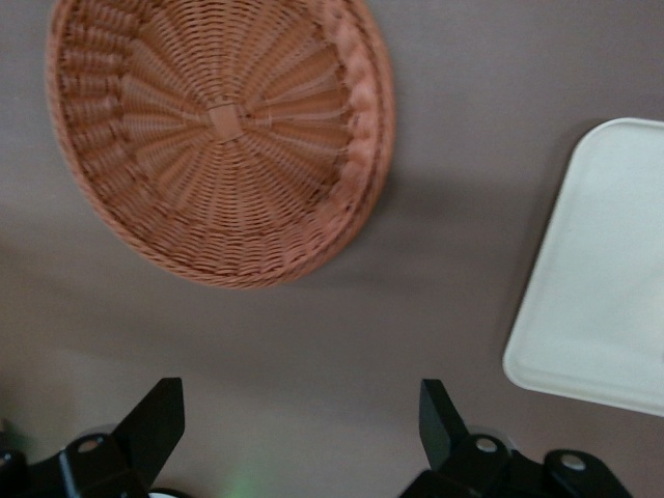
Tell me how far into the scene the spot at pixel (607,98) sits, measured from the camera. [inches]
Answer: About 12.5 inches.
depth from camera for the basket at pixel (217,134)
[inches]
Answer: The depth is 14.4 inches.
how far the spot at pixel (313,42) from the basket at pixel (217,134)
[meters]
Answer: I'd say 0.117 meters.
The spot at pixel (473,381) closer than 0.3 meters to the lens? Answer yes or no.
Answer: no
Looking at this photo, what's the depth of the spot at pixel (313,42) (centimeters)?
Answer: Somewhere near 32.8 centimeters.
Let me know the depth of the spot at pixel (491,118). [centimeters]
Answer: The camera is 33.6 centimeters from the spot at pixel (491,118).
